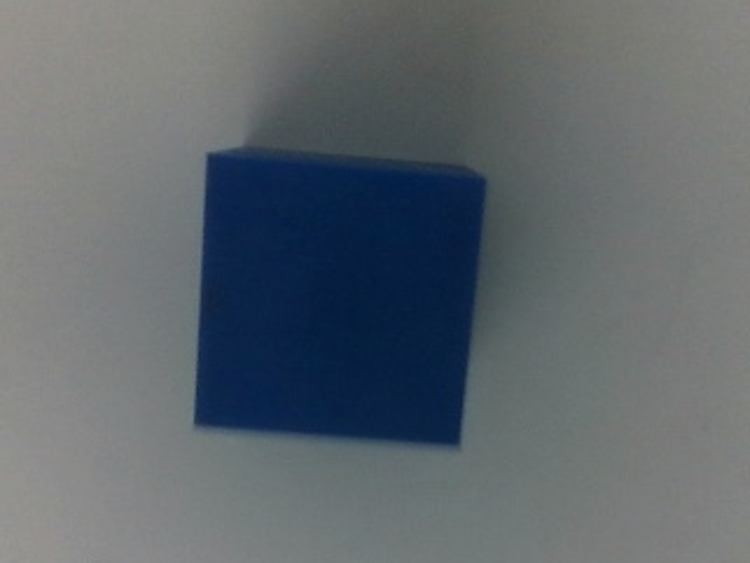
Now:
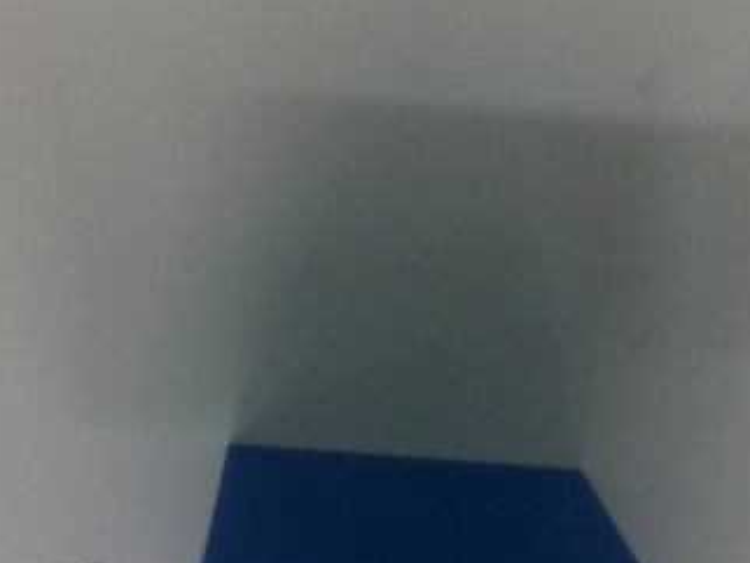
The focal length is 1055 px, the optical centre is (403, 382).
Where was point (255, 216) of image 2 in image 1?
[262, 24]
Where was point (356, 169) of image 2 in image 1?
out of view
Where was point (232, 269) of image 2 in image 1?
[247, 62]
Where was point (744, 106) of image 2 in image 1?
out of view
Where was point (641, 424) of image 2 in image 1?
[532, 174]
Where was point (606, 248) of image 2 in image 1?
[500, 45]
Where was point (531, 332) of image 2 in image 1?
[451, 107]
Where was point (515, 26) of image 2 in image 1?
out of view
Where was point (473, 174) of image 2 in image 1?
out of view
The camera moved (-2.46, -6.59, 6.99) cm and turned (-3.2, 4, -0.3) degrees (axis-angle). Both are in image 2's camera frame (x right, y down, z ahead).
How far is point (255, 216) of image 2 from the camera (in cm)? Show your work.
Same point in image 1: (262, 24)
Lens distortion: small
Corrected for the turn = (262, 24) rotated by (3.2, -4, 0.3) degrees = (184, -49)
Parallax in y = -49 - 216 = -265 px
Pixels from centre = -49 - 382 = -431 px
Depth = (focal length × move down - pixels from centre × move ahead) / parallax = (1055 × (-6.59) - (-431) × 6.99) / (-265) = (-6952.45 - (-3012.69)) / (-265) = -3939.76 / (-265) = 14.9 cm
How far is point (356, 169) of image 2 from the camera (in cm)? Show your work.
Same point in image 1: out of view, so can't triangulate
Estimated depth ≈ 15.0 cm
